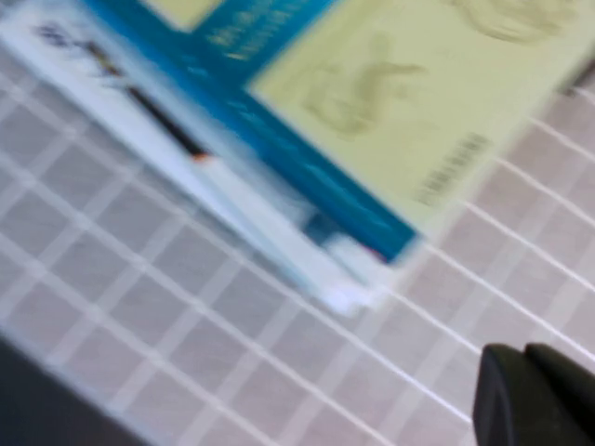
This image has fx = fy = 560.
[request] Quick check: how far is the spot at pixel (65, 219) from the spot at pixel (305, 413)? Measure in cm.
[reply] 19.3 centimeters
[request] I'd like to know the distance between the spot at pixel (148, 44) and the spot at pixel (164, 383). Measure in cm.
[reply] 19.6 centimeters
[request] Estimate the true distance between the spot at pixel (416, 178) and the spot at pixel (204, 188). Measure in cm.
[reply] 12.3 centimeters
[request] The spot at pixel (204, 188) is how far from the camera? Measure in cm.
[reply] 31.9 centimeters
